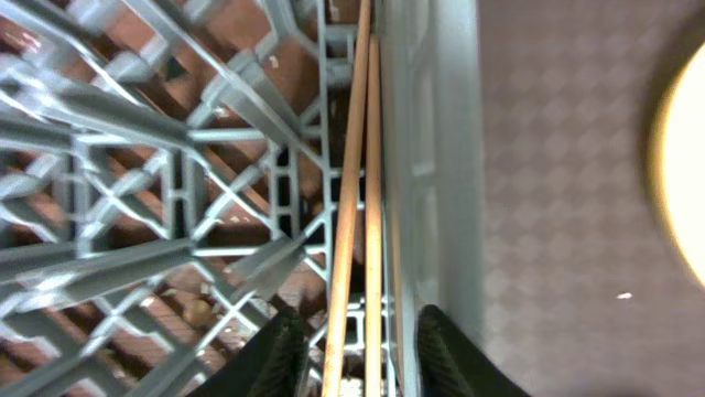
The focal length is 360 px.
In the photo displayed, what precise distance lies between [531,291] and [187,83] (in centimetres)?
20.1

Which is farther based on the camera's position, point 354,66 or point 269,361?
point 354,66

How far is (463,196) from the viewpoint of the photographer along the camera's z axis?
0.086 metres

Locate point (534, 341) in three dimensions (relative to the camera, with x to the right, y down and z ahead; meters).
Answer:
(0.093, 0.074, 0.184)

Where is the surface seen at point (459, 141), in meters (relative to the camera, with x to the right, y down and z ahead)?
(0.025, -0.014, 0.087)

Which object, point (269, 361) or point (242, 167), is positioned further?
point (242, 167)

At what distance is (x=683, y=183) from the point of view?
18.1 cm

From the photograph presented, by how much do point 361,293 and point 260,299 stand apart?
0.159 feet

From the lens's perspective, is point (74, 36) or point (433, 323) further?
point (74, 36)

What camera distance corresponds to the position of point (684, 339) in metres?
0.187

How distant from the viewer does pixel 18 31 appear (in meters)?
0.170

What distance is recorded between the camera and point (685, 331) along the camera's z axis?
18.7 cm

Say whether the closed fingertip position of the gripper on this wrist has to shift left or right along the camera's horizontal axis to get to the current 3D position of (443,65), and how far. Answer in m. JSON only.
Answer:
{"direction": "right", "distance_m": 0.023}

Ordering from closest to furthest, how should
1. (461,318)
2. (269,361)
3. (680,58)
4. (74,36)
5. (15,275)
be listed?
(269,361), (461,318), (15,275), (74,36), (680,58)

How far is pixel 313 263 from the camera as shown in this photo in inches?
6.62

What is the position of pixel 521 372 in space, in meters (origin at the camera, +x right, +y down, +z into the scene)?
(0.086, 0.090, 0.184)

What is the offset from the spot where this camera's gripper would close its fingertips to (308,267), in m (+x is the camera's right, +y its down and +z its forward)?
(-0.022, 0.000, 0.080)

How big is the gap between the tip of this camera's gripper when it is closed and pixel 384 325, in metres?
0.082

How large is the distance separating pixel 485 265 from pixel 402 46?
0.382ft

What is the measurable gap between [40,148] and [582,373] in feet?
0.921

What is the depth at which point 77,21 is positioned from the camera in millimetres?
165

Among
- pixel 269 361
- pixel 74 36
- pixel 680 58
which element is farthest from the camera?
pixel 680 58

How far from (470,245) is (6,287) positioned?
0.209 m

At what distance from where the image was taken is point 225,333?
17.7 cm

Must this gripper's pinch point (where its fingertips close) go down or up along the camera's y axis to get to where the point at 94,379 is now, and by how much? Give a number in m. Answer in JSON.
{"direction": "down", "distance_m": 0.051}

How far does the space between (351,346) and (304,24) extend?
15.4cm

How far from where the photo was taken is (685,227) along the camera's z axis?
180 mm
